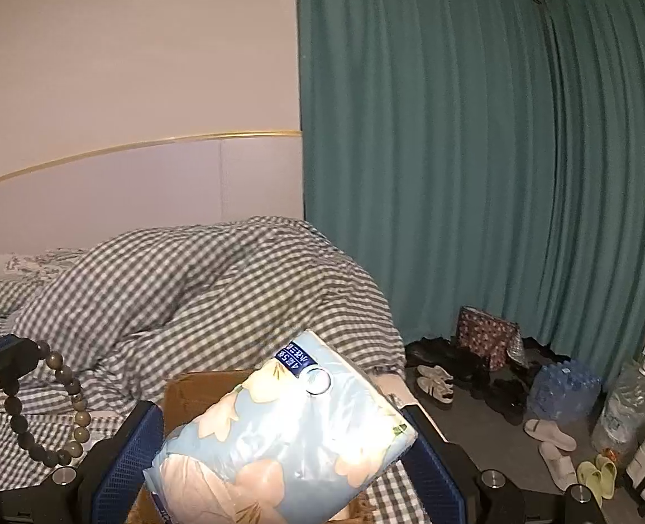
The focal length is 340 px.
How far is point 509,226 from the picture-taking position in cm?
175.5

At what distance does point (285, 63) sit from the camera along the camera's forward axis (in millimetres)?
1265

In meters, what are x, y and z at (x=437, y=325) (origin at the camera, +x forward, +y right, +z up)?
(1.857, 0.657, -0.339)

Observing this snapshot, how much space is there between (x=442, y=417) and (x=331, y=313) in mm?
1071

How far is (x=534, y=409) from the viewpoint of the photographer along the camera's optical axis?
4.348 feet

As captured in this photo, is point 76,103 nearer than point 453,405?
Yes

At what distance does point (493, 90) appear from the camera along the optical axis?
151.4cm

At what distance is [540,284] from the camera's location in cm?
187.6

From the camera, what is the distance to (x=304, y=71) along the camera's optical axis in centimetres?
129.9

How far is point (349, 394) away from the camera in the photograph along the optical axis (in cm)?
9.3

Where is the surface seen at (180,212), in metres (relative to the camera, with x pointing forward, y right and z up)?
(1.324, -0.575, 0.219)

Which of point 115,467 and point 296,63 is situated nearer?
point 115,467

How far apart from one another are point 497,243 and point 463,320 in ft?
1.594

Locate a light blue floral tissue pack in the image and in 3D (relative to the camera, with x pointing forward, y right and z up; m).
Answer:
[275, 457], at (0.080, -0.012, -0.052)

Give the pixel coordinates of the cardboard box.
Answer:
[196,385]

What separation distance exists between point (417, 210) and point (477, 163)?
44.1 cm

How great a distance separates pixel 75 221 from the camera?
3.971 feet

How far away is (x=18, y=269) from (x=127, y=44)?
101.0 cm

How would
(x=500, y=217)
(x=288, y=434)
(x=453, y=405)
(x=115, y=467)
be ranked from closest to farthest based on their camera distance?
(x=115, y=467) < (x=288, y=434) < (x=453, y=405) < (x=500, y=217)
